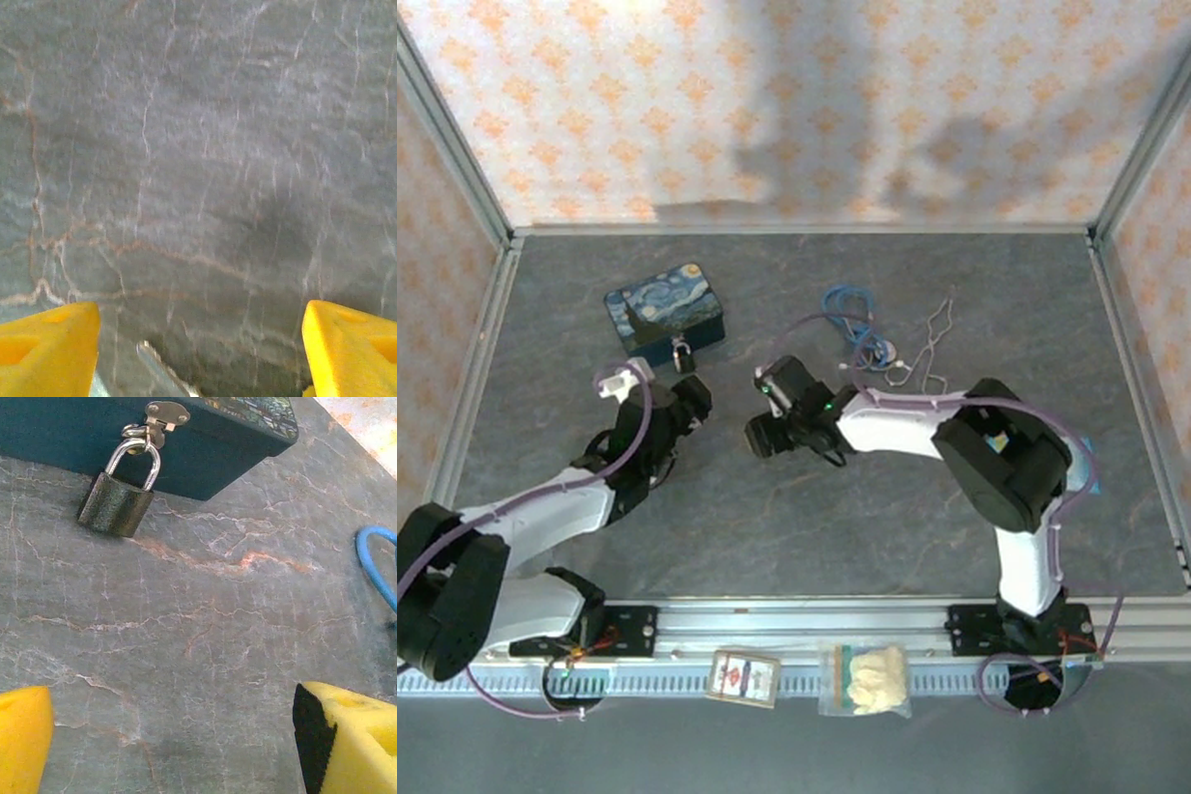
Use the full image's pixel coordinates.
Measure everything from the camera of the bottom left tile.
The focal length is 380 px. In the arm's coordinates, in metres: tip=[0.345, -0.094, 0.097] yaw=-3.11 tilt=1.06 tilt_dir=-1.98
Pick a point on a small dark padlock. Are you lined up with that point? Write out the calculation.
Small dark padlock: pixel (117, 505)
Where the gripper would land if it went straight down: (47, 721)
Error right in the picture ~ 0.013 m
Error up in the picture ~ 0.099 m
Picture right, in the arm's axes = (cos(yaw), sin(yaw)) = (cos(-3.11), sin(-3.11)) = (-1.000, -0.032)
Picture up, in the arm's axes = (-sin(yaw), cos(yaw)) = (0.032, -1.000)
Move = error right * picture right + error up * picture up = 0.013 * (-1.000, -0.032) + 0.099 * (0.032, -1.000) = (-0.010, -0.099) m
New position = tip + move = (0.345, -0.094) + (-0.010, -0.099) = (0.335, -0.193) m
Distance to move = sqrt((-0.010)**2 + (-0.099)**2) = 0.100 m
Lined up (within 0.02 m)? 0.100 >= 0.02, so no
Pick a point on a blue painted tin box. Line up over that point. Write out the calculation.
Blue painted tin box: pixel (35, 418)
Where the gripper would land if it went straight down: (47, 721)
Error right in the picture ~ -0.035 m
Error up in the picture ~ 0.119 m
Picture right, in the arm's axes = (cos(yaw), sin(yaw)) = (cos(-3.11), sin(-3.11)) = (-1.000, -0.032)
Picture up, in the arm's axes = (-sin(yaw), cos(yaw)) = (0.032, -1.000)
Move = error right * picture right + error up * picture up = -0.035 * (-1.000, -0.032) + 0.119 * (0.032, -1.000) = (0.039, -0.118) m
New position = tip + move = (0.345, -0.094) + (0.039, -0.118) = (0.384, -0.212) m
Distance to move = sqrt(0.039**2 + (-0.118)**2) = 0.124 m
Lined up before the move (within 0.02 m)? 0.124 >= 0.02, so no
